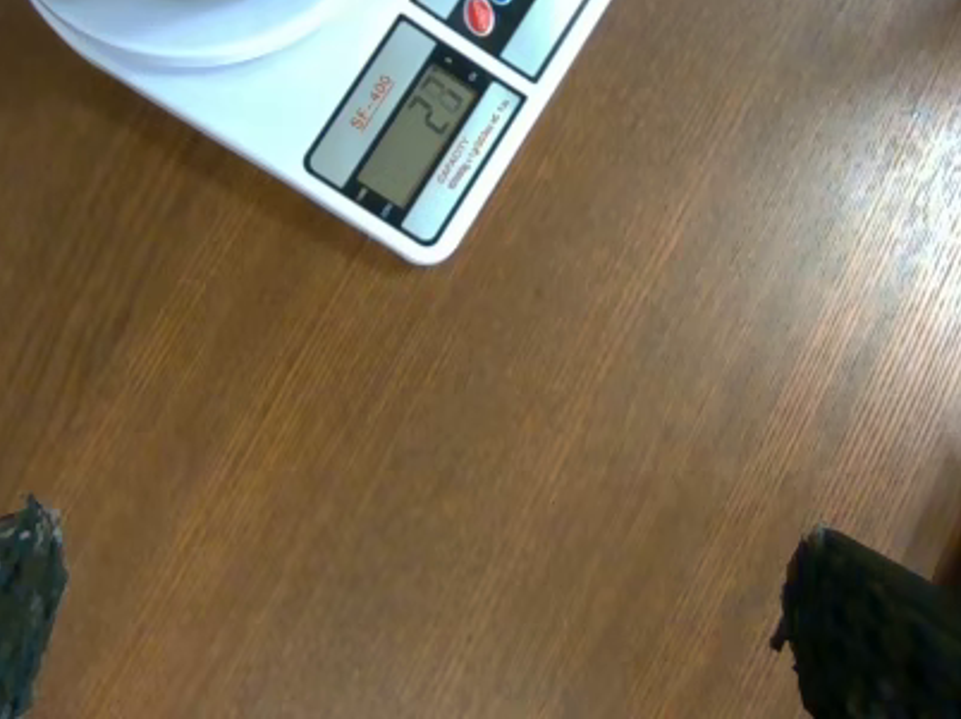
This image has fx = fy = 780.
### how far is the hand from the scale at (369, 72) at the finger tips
21.7 centimetres.

